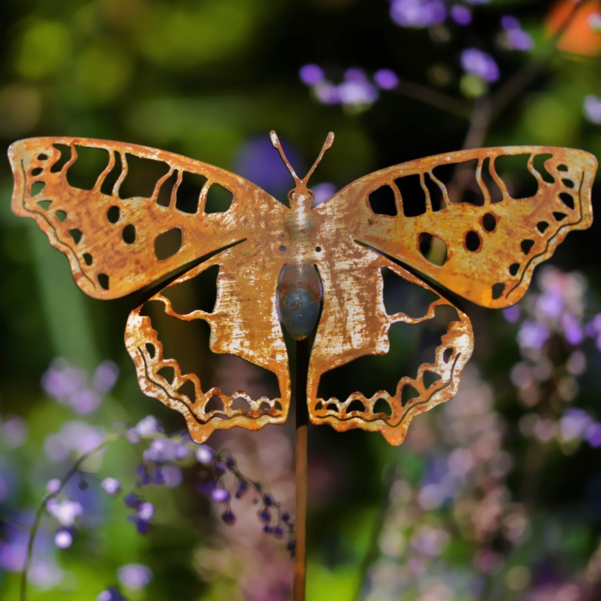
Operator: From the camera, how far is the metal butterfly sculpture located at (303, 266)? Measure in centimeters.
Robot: 37.7 centimeters
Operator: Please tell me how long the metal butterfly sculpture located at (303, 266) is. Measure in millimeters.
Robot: 243 millimeters
